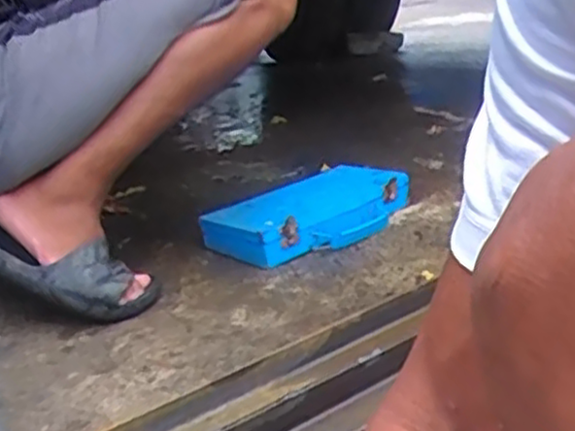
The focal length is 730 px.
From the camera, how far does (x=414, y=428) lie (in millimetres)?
337

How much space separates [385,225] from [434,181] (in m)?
0.220

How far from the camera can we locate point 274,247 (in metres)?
0.995

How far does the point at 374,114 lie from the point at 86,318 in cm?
182.0

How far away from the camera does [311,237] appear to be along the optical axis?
1021 millimetres

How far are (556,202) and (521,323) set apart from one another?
37 millimetres

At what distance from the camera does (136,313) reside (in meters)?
0.875

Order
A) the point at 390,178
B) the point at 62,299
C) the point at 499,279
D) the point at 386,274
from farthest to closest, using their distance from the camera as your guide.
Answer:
the point at 390,178, the point at 386,274, the point at 62,299, the point at 499,279

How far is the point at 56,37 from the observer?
0.847m

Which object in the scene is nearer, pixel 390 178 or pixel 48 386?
pixel 48 386

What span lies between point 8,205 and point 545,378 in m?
0.724

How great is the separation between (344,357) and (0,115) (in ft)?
1.523

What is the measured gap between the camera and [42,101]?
0.850m

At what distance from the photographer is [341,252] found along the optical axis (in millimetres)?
1015

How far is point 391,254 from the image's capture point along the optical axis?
99.1 cm

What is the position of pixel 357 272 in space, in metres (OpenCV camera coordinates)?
(0.091, 0.073, 0.945)

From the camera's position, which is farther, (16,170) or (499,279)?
(16,170)

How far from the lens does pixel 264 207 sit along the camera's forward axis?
1.044 m

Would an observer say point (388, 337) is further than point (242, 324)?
No

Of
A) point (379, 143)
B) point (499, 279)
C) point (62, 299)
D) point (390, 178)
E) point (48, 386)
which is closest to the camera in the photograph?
point (499, 279)

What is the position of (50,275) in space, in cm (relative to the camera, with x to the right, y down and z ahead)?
(-26.5, 6.7, 82.9)

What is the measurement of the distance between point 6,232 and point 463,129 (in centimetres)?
107.1

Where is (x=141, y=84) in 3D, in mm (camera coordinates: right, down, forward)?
(-164, -146, 824)
